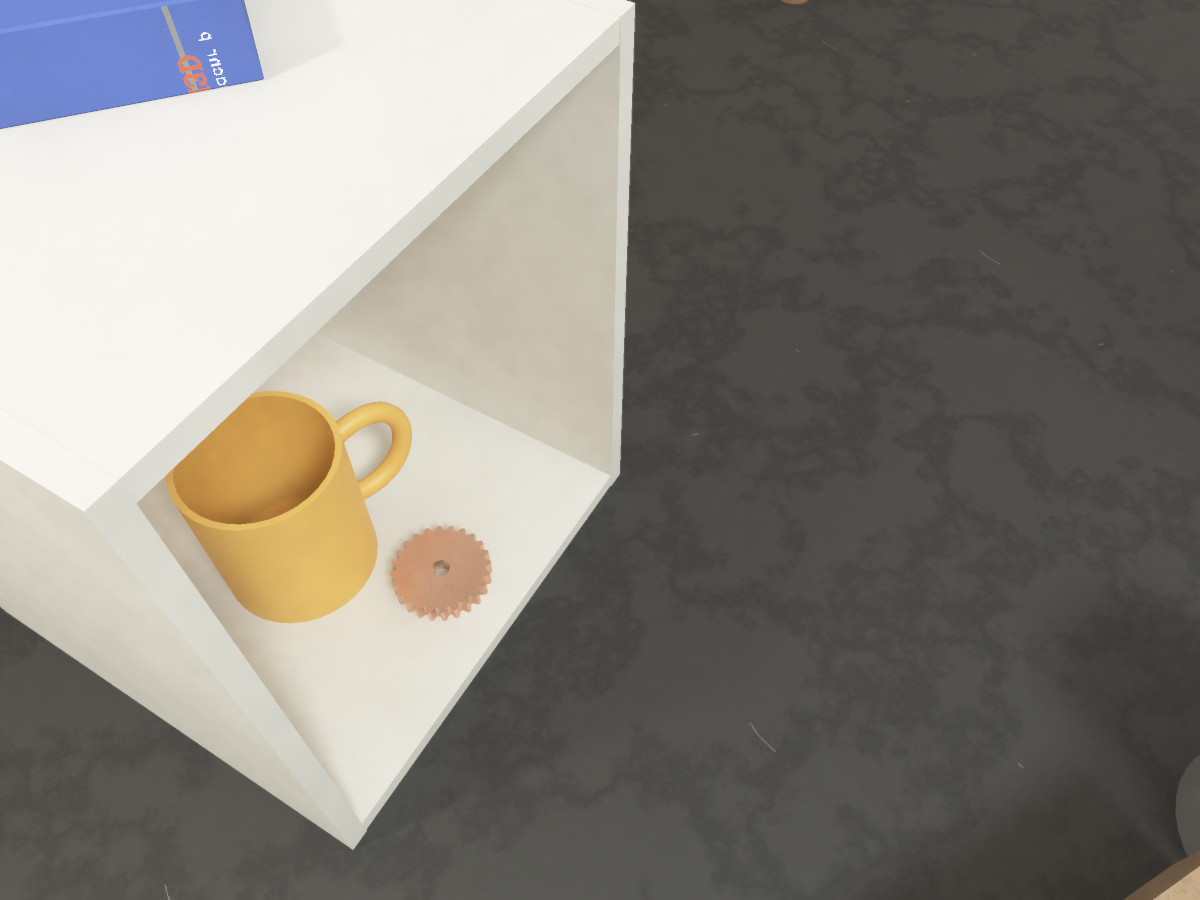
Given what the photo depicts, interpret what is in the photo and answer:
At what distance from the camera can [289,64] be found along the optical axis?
11.55 inches

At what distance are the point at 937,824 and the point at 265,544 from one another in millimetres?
316

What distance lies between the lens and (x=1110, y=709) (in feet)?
1.478

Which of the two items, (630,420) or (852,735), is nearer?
(852,735)

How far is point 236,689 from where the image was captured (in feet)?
0.906

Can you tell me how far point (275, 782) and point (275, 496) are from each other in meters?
0.164

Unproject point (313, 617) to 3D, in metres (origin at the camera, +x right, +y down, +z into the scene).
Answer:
(-0.139, 0.081, 0.465)

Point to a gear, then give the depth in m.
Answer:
[447,587], 0.468 m

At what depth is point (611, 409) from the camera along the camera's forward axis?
47.2 cm

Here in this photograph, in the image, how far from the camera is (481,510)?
50.5 centimetres

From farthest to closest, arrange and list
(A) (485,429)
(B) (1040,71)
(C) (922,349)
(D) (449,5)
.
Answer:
(B) (1040,71), (C) (922,349), (A) (485,429), (D) (449,5)

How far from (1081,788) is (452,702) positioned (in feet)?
0.941

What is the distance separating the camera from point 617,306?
41.7 centimetres

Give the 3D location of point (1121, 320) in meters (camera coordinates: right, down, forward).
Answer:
(0.327, -0.081, 0.601)

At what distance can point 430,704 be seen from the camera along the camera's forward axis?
442 millimetres

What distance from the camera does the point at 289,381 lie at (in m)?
0.557

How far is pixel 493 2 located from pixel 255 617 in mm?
306

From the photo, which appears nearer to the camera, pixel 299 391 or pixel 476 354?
pixel 476 354
